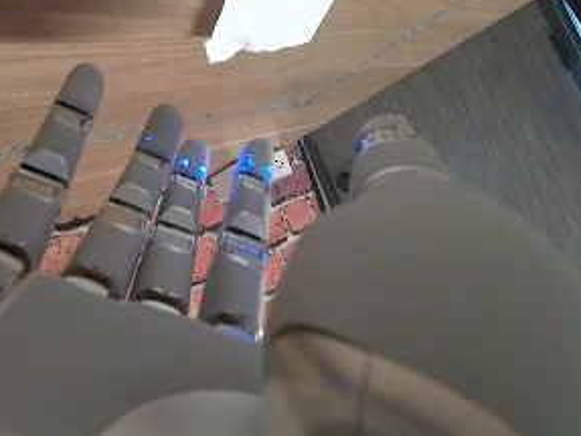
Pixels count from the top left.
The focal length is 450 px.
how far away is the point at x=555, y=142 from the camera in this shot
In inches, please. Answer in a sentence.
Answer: The range from the camera to the point at x=555, y=142 is 69.3 in.
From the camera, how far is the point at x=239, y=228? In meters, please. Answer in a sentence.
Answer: Measured from the camera, the point at x=239, y=228 is 0.133 m away.
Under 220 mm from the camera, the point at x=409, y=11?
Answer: no
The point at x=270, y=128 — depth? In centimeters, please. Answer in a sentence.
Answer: The point at x=270, y=128 lies at roughly 61.7 cm from the camera.
